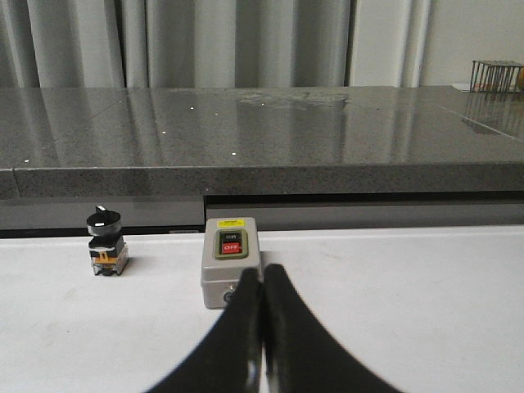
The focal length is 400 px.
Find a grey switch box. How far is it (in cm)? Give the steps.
Pixel: (232, 251)
Endpoints: (202, 262), (260, 262)
Span in the image = 260 - 202 = 58 px
True span ~ 5.6 cm
Depth = focal length * true span / span in the image = 400 * 5.6 / 58 = 38.6 cm
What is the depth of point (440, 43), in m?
1.10
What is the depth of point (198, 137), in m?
0.63
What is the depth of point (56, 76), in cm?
107.2
